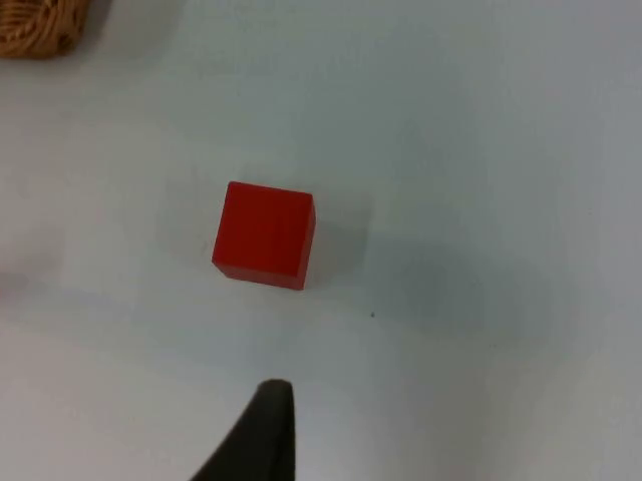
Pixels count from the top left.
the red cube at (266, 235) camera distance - 33.1 cm
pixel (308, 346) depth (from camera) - 36.6 cm
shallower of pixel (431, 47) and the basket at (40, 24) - The basket at (40, 24)
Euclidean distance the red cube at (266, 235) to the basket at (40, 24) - 18.2 cm
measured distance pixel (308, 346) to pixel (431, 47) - 21.7 cm
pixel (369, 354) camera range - 36.3 cm
